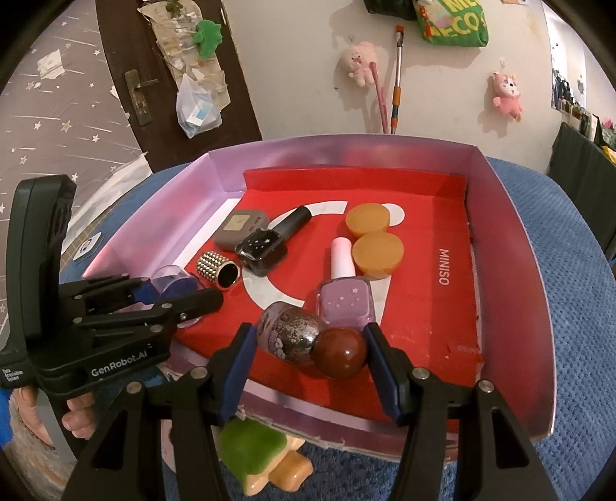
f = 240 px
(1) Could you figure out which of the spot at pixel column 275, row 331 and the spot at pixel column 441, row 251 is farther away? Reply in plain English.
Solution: I think the spot at pixel column 441, row 251.
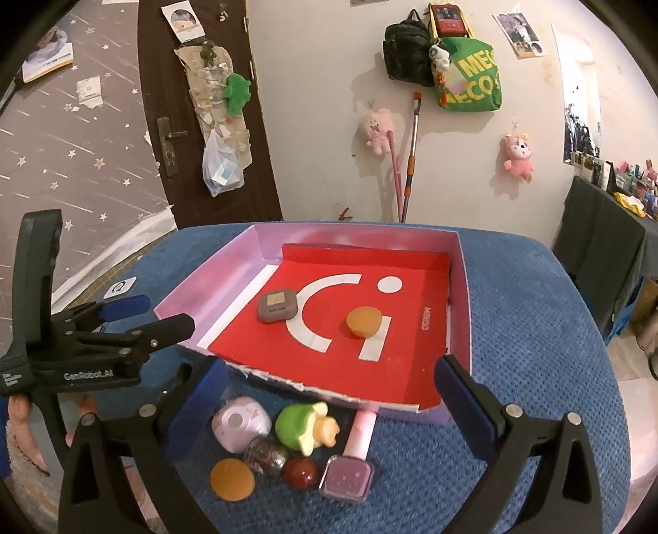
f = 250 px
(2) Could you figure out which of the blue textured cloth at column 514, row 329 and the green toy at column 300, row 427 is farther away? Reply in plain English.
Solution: I think the blue textured cloth.
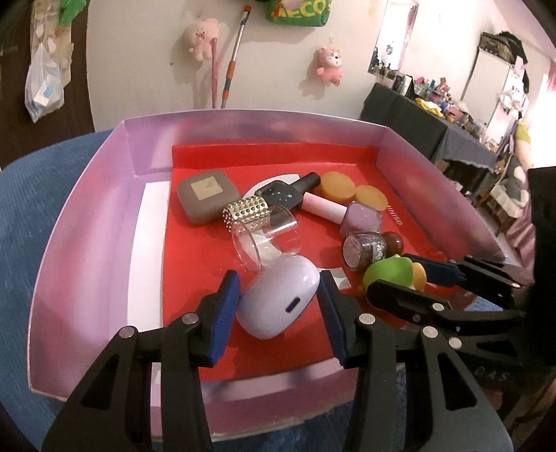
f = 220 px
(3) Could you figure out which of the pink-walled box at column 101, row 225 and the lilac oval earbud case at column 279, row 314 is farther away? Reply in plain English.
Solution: I think the pink-walled box.
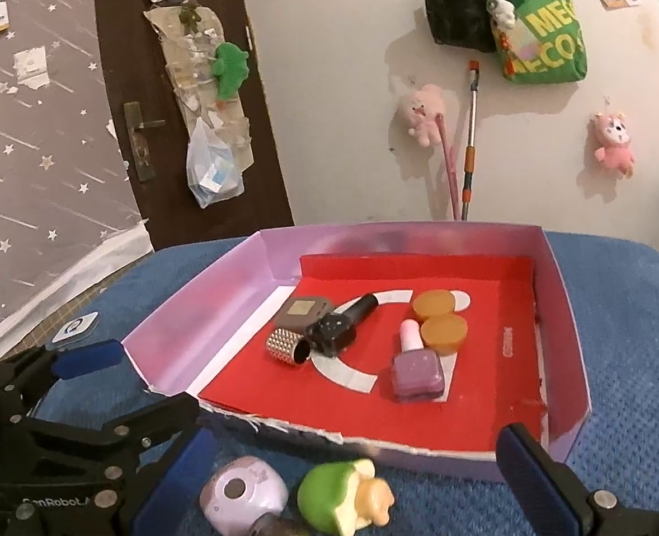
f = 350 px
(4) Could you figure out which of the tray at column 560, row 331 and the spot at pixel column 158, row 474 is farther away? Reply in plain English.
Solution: I think the tray at column 560, row 331.
